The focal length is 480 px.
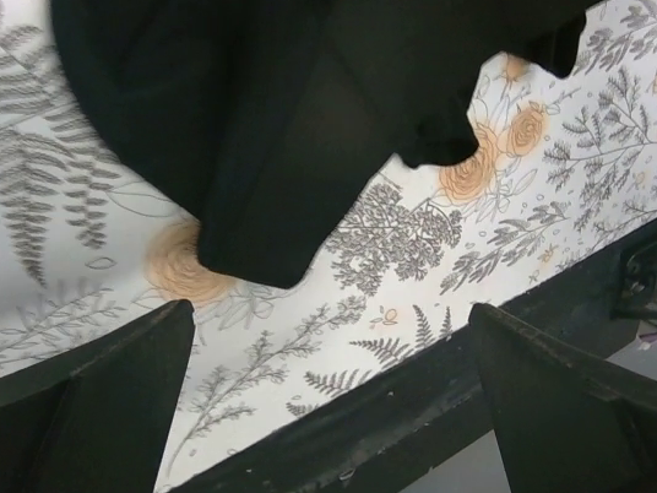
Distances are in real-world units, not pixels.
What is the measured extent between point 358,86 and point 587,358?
11.2 centimetres

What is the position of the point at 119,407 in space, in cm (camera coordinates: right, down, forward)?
(-4.5, 3.4, 10.2)

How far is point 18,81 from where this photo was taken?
14.6 cm

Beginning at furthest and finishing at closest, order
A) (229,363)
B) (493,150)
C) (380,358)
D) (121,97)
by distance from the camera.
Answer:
(380,358) > (493,150) > (229,363) > (121,97)

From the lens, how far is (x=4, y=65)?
14.3cm

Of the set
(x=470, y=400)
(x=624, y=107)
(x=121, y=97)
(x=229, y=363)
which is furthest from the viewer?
(x=470, y=400)

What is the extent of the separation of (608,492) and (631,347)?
45.0 centimetres

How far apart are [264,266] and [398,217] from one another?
0.084 m

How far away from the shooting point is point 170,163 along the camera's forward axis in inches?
6.68

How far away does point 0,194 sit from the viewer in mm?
155

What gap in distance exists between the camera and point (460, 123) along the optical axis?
20.8 centimetres

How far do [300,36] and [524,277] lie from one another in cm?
23.1

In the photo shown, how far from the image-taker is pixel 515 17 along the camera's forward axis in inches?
7.87

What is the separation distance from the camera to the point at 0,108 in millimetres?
147

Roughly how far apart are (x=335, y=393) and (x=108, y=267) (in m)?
0.145

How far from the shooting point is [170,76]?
16.1cm

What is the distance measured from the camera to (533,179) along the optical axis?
0.925 ft

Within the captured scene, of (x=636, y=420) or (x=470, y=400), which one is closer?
(x=636, y=420)

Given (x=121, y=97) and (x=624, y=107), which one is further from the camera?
(x=624, y=107)

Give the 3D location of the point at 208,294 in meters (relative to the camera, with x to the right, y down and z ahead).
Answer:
(-0.051, 0.021, 0.206)

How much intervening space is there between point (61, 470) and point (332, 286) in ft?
0.542

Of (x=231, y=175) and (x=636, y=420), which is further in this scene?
(x=231, y=175)

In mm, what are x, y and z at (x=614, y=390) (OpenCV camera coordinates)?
(48, 24, 79)
